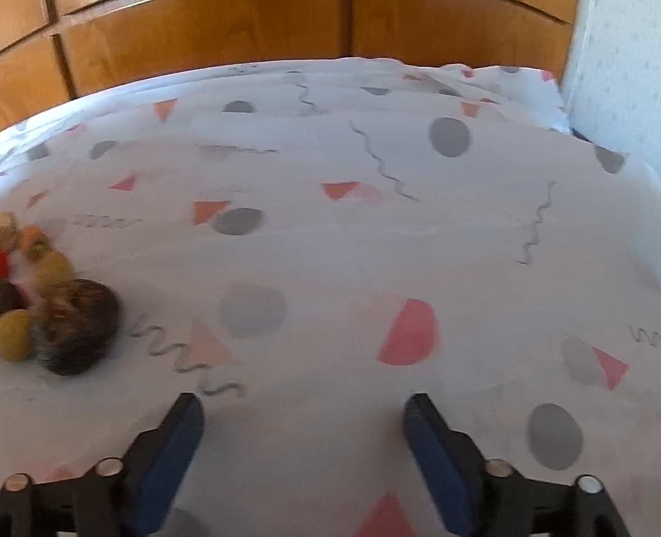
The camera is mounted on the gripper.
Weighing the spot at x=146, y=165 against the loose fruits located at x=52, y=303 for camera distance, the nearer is the loose fruits located at x=52, y=303.
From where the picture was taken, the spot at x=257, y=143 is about 26.5 cm away.
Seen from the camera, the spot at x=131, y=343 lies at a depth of 13.3 cm.
